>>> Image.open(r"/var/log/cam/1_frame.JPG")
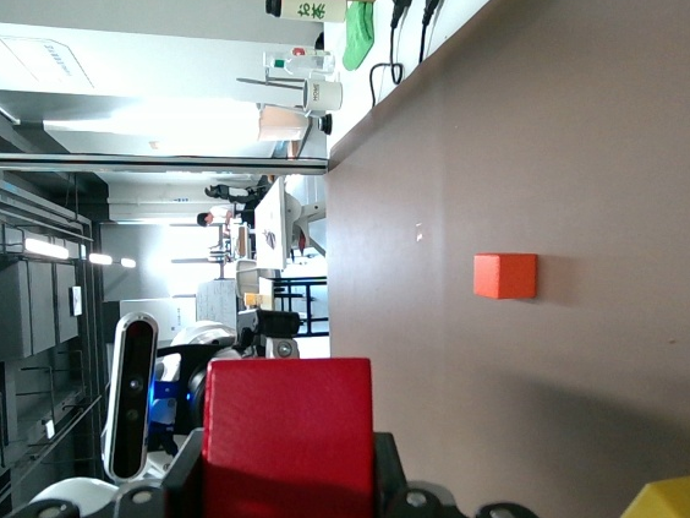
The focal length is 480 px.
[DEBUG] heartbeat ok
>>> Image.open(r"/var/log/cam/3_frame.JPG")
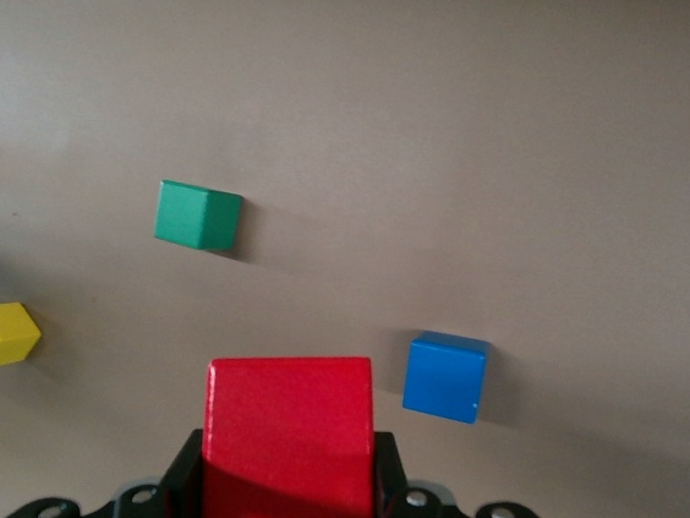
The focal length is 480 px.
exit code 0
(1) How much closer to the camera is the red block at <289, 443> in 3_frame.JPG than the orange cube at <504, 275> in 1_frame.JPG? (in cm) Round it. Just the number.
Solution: 39
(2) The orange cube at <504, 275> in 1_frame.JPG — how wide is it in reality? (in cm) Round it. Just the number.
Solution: 7
